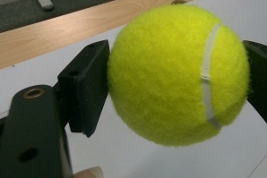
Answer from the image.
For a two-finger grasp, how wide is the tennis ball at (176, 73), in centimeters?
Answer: 7 centimetres
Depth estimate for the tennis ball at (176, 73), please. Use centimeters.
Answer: 8 centimetres
